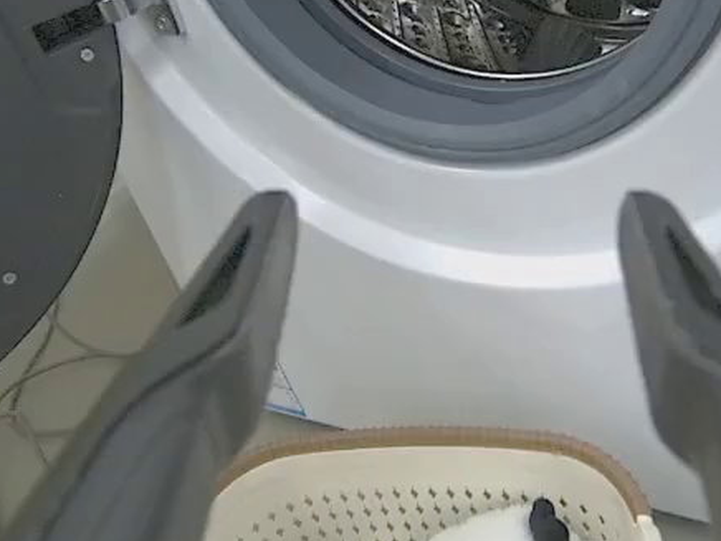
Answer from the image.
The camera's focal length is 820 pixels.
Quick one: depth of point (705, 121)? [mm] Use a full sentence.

Along the camera's viewing axis, point (705, 121) is 387 mm out.

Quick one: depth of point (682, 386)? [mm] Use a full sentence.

Along the camera's viewing axis, point (682, 386) is 85 mm out.

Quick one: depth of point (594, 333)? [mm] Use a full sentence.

Along the camera's viewing axis, point (594, 333) is 501 mm out.

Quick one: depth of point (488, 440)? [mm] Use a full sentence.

Along the camera's viewing axis, point (488, 440) is 534 mm out.

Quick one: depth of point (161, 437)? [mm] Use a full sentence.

Along the camera's viewing axis, point (161, 437) is 78 mm out.

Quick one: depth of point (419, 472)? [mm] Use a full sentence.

Along the camera's viewing axis, point (419, 472) is 566 mm out.

